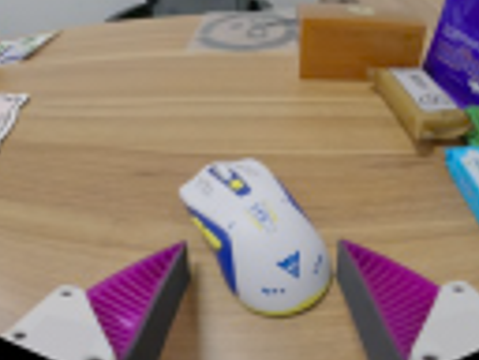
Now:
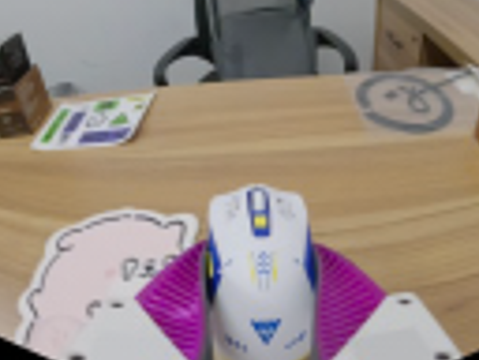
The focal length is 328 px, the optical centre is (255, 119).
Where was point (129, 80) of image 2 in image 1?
hidden
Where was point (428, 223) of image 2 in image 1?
[180, 108]
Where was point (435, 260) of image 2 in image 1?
[163, 135]
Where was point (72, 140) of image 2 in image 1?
out of view
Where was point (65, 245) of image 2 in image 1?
out of view
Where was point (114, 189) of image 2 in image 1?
[1, 85]
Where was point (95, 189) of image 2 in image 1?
out of view
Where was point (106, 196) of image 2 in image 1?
out of view
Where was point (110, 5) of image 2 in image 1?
out of view
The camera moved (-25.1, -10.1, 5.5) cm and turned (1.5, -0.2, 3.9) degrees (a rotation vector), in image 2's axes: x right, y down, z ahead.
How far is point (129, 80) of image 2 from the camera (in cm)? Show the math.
Match in image 1: hidden, so can't triangulate
Estimated depth ≈ 174.9 cm
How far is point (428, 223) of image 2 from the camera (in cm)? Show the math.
Match in image 1: (180, 108)
Lens distortion: too large to triangulate
Estimated depth ≈ 28.3 cm
